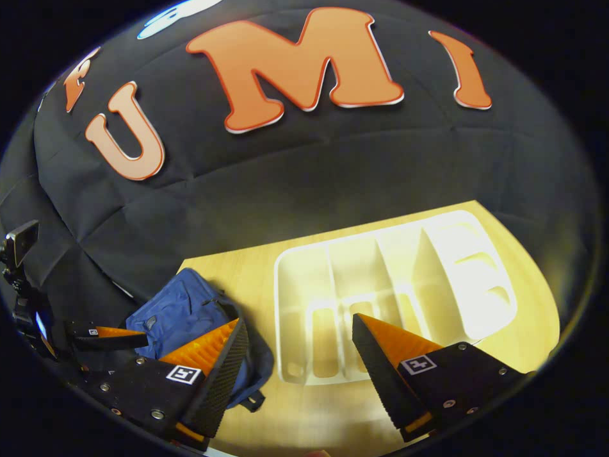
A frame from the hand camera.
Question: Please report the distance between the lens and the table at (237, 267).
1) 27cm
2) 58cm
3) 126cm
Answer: 2

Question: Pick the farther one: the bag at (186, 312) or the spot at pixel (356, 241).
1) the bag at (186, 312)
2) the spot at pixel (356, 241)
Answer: 1

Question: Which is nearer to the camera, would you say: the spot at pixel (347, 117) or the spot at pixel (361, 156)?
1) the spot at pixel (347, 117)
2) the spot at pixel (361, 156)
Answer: 1

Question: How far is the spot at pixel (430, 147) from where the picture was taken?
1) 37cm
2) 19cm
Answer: 1

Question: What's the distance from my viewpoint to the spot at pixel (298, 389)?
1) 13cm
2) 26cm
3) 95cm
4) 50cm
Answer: 2

